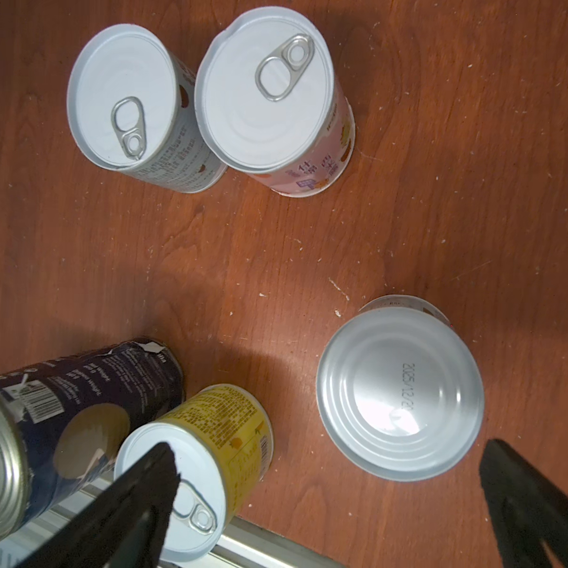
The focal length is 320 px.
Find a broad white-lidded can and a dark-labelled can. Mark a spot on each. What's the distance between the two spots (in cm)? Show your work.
Broad white-lidded can: at (272, 107), depth ≈ 15.9 cm
Dark-labelled can: at (26, 434), depth ≈ 14.9 cm
Difference in the image plane ≈ 18.6 cm
Depth difference = 15.9 − 14.9 = 1.0 cm
Straight-line distance = √(difference in the image plane² + depth difference²) = √(18.6² + 1.0²) = 18.6 cm
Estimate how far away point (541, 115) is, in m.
0.18
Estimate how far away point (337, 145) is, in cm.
18.0
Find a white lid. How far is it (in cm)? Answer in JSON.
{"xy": [123, 66], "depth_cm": 17.9}
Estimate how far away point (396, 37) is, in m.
0.20
